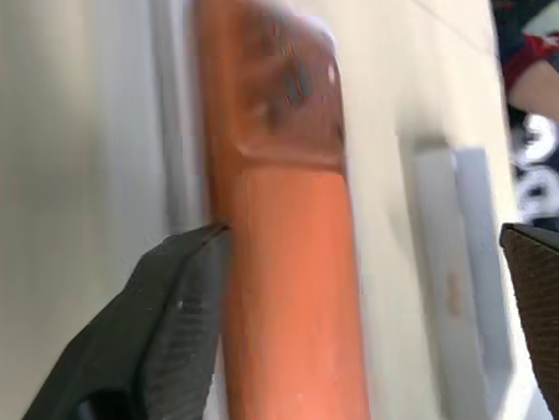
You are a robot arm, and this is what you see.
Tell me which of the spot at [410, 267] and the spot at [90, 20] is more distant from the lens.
The spot at [410, 267]

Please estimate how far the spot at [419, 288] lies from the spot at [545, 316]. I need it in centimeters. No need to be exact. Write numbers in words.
Twenty-three centimetres

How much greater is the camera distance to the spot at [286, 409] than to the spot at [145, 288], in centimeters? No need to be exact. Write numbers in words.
Five centimetres

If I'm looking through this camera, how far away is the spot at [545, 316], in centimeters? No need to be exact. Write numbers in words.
Eight centimetres

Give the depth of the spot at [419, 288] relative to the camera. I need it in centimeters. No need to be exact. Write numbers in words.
Thirty-one centimetres

